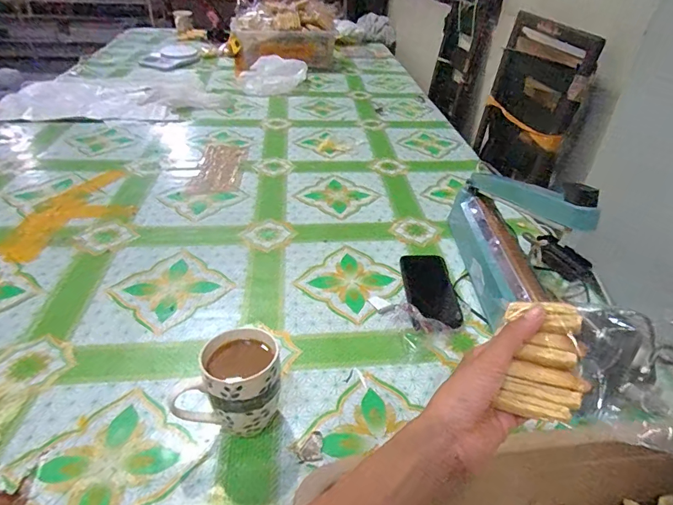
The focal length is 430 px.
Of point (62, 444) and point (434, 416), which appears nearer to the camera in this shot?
point (434, 416)

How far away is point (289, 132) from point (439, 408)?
107.5 centimetres

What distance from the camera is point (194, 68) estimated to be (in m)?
1.77

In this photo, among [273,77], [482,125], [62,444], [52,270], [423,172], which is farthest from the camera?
[273,77]

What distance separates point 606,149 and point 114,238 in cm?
88.2

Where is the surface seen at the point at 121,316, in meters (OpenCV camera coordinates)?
(-0.321, 0.096, 0.664)

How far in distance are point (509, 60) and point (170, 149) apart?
0.92 metres

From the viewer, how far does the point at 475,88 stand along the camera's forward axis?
4.538 ft

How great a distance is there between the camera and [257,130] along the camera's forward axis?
1.26 metres

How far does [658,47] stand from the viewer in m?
0.58

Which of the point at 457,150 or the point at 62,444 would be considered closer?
the point at 62,444

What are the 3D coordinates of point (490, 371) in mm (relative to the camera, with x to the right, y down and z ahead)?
(111, 86, 300)

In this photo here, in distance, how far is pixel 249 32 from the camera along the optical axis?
5.568 feet

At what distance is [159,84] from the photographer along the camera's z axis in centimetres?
151.5

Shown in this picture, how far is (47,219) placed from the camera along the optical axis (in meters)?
0.84

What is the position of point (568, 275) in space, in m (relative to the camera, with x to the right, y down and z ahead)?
(0.408, 0.040, 0.726)

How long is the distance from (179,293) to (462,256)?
494 millimetres

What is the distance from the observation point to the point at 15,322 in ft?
2.14

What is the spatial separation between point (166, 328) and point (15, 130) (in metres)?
0.94

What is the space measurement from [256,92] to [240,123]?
0.26 meters

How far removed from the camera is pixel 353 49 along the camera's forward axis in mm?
2108

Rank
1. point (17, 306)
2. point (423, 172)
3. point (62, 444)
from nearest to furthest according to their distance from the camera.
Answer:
point (62, 444) < point (17, 306) < point (423, 172)

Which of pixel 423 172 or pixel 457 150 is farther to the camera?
pixel 457 150
